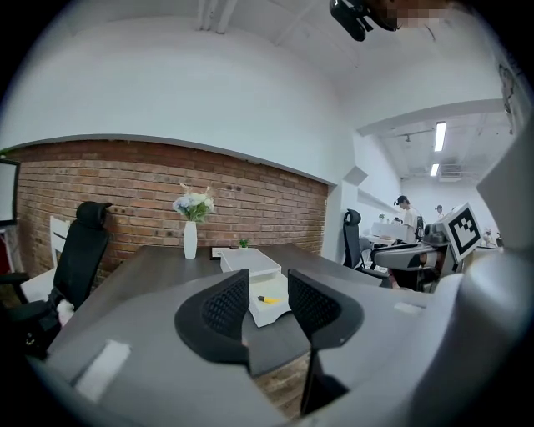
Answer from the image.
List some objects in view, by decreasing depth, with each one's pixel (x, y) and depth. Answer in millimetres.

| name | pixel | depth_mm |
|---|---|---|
| black office chair | [354, 259] | 1084 |
| white vase | [190, 237] | 603 |
| flower bouquet | [194, 206] | 588 |
| white box | [266, 278] | 480 |

